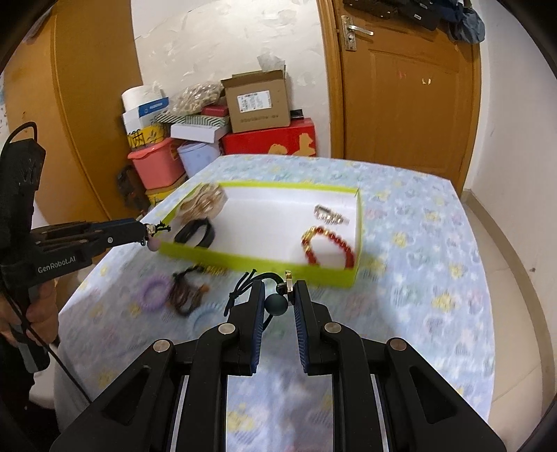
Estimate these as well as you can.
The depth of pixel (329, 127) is 923 millimeters.
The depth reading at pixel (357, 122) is 852 millimeters.
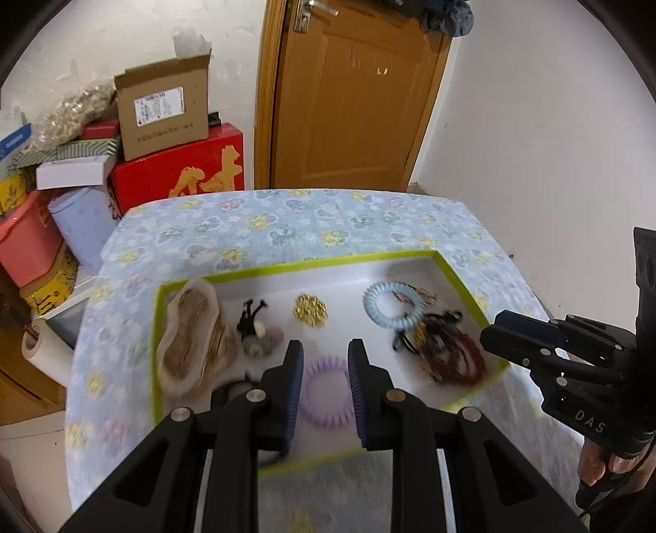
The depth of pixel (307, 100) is 720 millimeters.
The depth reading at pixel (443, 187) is 1260 millimeters.
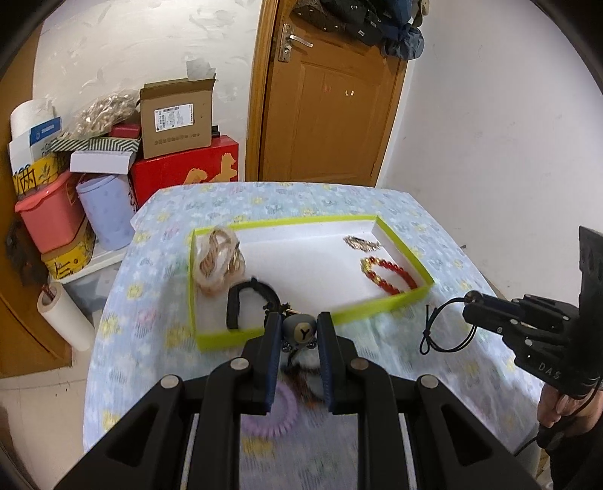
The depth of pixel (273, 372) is 76 millimeters.
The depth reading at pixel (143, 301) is 216 millimeters.
